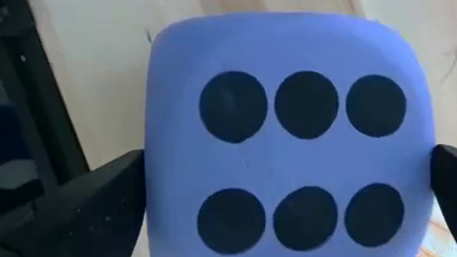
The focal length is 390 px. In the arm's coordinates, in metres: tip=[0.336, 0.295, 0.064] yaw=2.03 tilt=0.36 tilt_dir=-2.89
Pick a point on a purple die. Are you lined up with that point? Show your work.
Purple die: pixel (289, 154)
Spot straight below the gripper: (300, 170)
Offset right in the image ≈ -0.004 m
Offset up in the image ≈ 0.005 m
Image right, in the arm's axes = (cos(yaw), sin(yaw)) = (cos(2.03), sin(2.03)) = (-0.443, 0.896)
Image up, in the arm's axes = (-sin(yaw), cos(yaw)) = (-0.896, -0.443)
Move = offset right × image right + offset up × image up = -0.004 × (-0.443, 0.896) + 0.005 × (-0.896, -0.443) = (-0.003, -0.006) m
Target = tip + move = (0.336, 0.295) + (-0.003, -0.006) = (0.333, 0.289) m
Length of the move = √((-0.003)² + (-0.006)²) = 0.007 m
Lined up (within 0.02 m)? 0.007 < 0.02, so yes
